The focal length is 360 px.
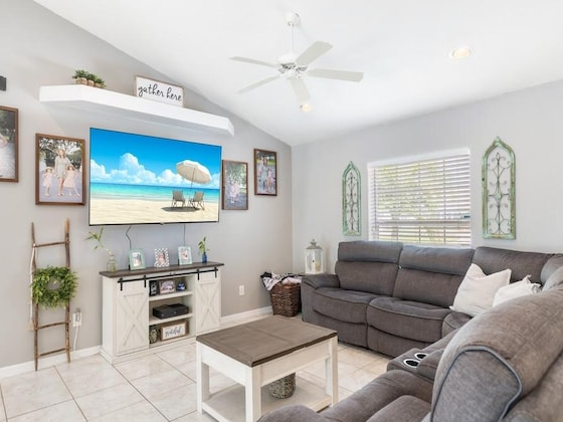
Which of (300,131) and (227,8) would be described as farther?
(300,131)

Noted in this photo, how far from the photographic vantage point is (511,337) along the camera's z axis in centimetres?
82

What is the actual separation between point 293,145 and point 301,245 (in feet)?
4.89

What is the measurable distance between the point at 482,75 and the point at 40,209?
408 centimetres

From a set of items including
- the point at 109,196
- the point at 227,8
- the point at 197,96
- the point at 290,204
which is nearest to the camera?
the point at 227,8

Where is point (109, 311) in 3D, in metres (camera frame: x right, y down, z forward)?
(-1.64, 0.96, 3.38)

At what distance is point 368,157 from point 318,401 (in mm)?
2948

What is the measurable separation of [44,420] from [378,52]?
12.0ft

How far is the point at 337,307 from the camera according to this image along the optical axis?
11.9 feet

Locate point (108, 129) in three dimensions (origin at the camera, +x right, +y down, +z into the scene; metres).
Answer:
(-1.76, -0.83, 3.64)

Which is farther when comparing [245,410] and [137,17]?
[137,17]

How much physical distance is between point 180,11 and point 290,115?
70.1 inches

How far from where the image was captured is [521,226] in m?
3.20

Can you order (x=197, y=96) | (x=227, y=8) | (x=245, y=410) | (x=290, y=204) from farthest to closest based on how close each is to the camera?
(x=290, y=204) > (x=197, y=96) > (x=227, y=8) > (x=245, y=410)

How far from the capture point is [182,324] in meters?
3.80

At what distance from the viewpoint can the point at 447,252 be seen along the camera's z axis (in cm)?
342

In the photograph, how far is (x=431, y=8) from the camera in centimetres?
246

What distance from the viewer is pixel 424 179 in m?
3.93

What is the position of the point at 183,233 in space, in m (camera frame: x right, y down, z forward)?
(-1.15, 0.27, 4.18)

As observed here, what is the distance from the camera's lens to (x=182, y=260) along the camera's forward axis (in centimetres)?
402

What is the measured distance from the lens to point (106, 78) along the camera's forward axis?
3658 mm

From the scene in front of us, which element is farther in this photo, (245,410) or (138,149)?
(138,149)

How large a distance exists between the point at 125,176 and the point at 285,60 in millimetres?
2021
